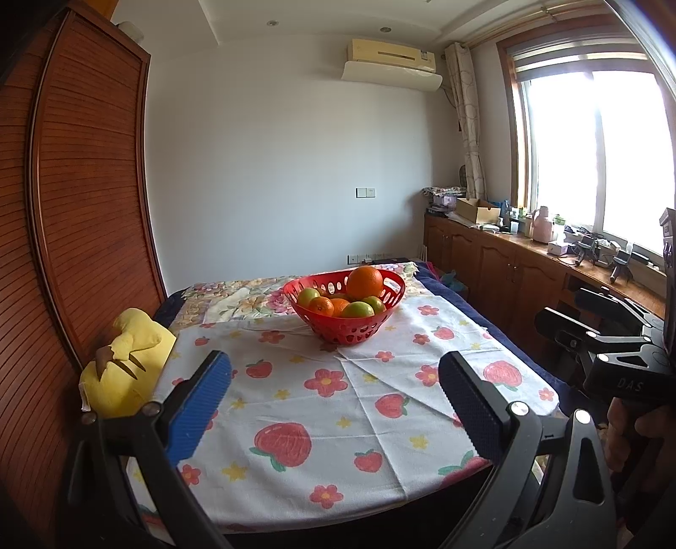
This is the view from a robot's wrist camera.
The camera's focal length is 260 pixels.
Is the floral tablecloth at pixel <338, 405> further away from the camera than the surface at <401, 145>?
no
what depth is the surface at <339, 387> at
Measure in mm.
391 mm
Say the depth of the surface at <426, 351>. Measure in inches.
18.2 in
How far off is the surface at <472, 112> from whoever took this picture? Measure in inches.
64.2 in
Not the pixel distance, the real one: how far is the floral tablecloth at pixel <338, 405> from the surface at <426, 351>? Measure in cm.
20.7 cm
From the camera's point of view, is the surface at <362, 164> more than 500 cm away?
no
